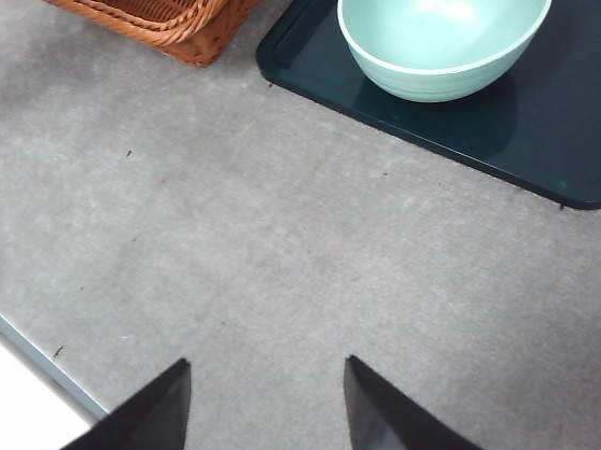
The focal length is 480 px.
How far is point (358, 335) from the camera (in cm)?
28.5
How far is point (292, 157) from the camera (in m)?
0.344
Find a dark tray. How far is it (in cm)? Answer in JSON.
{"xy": [528, 129], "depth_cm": 30.2}
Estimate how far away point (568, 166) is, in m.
0.286
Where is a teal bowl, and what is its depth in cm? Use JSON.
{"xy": [430, 51], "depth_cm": 34.0}
